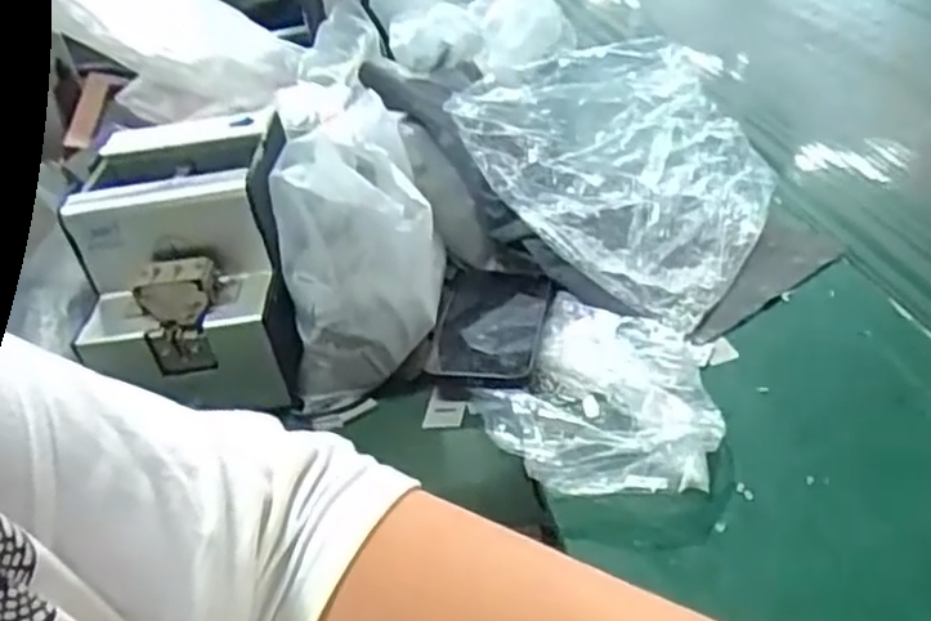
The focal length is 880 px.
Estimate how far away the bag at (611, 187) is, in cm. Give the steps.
Edge pixels: (454, 93), (693, 333)
Real size ≈ 27.5 cm
Size in the image = √((693 − 454)² + (333 − 93)²) = 339 px
Depth = focal length × real size ÷ size in the image = 880 × 27.5 ÷ 339 = 71.4 cm
